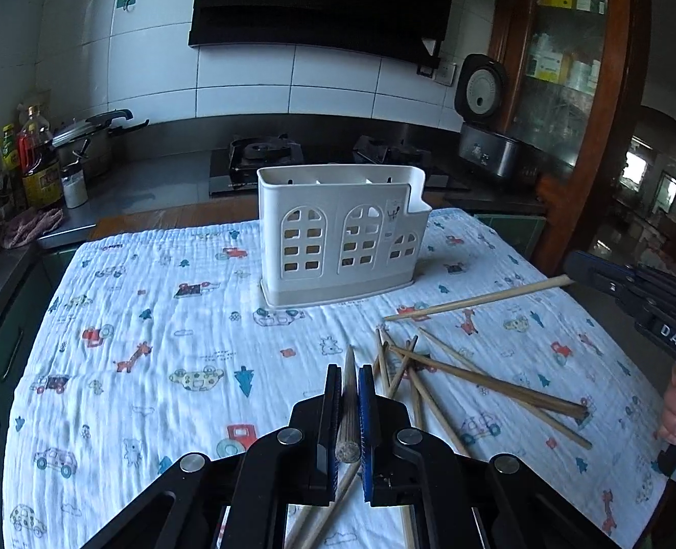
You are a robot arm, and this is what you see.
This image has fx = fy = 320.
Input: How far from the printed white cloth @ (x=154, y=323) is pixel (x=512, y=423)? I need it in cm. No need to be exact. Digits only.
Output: 38
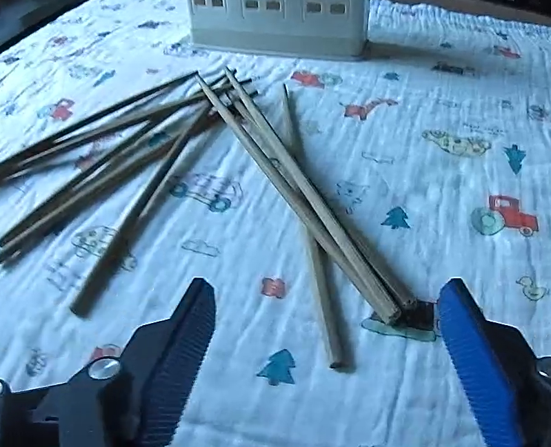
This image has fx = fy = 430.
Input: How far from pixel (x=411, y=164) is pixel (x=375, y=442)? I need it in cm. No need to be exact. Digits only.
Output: 18
